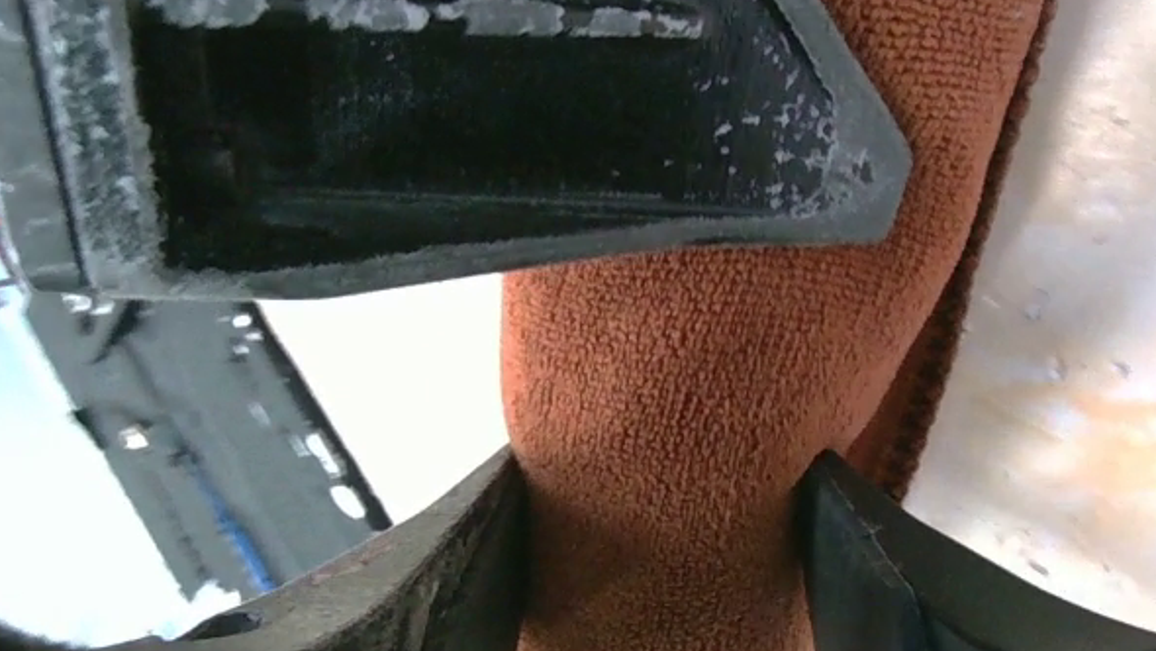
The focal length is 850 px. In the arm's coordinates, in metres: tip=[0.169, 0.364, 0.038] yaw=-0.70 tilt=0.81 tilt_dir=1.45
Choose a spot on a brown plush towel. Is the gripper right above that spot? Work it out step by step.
Brown plush towel: pixel (704, 363)
Going straight down, the gripper lands at: (673, 461)
Gap right in the picture ≈ 0.022 m
Gap up in the picture ≈ 0.026 m
Picture right, in the arm's axes = (cos(yaw), sin(yaw)) = (cos(-0.70), sin(-0.70)) = (0.765, -0.644)
Picture up, in the arm's axes = (-sin(yaw), cos(yaw)) = (0.644, 0.765)
Move = gap right × picture right + gap up × picture up = 0.022 × (0.765, -0.644) + 0.026 × (0.644, 0.765) = (0.034, 0.006) m
New position = tip + move = (0.169, 0.364) + (0.034, 0.006) = (0.203, 0.370) m
Distance to move = √(0.034² + 0.006²) = 0.035 m
Lined up (within 0.02 m)? 0.035 ≥ 0.02, so no
